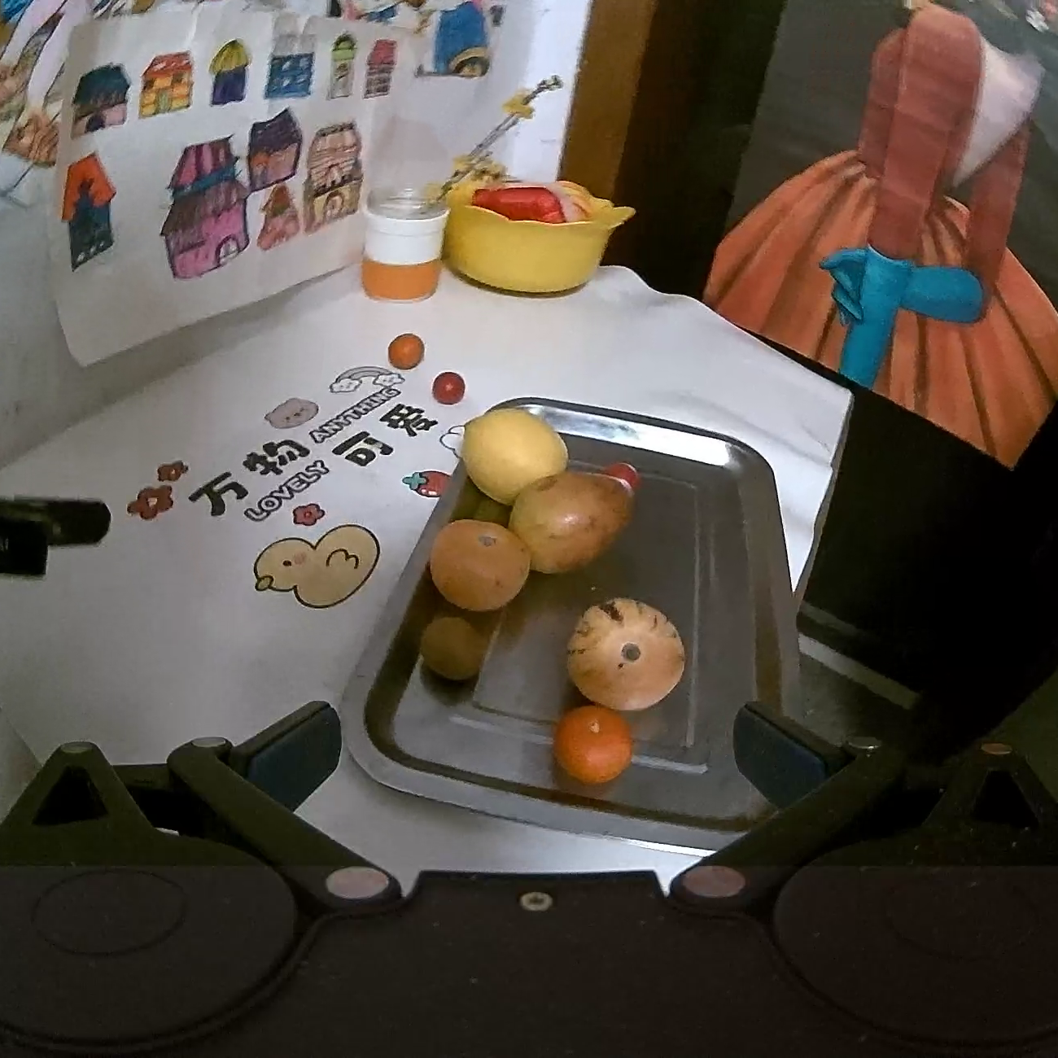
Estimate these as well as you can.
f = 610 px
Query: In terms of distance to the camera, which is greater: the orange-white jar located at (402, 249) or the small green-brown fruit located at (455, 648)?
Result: orange-white jar
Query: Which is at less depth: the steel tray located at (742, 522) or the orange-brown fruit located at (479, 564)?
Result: orange-brown fruit
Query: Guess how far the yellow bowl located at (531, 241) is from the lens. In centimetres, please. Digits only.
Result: 53.4
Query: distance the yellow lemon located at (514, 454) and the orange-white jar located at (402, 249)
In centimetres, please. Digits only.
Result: 31.6
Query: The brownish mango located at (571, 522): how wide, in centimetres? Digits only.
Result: 6.4
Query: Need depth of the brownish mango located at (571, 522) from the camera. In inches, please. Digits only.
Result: 12.1
